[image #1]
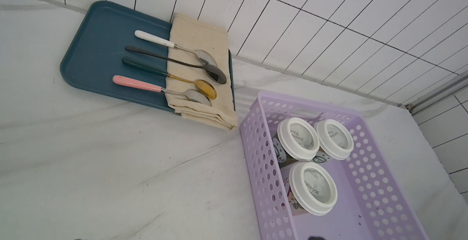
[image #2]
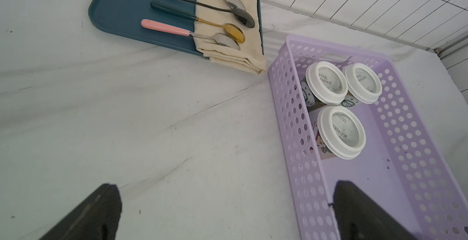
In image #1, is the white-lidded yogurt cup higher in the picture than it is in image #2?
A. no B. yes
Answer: A
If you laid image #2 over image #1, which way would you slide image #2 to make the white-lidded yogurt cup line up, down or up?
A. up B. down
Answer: B
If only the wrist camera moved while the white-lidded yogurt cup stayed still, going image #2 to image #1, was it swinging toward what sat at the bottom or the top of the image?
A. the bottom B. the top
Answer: B
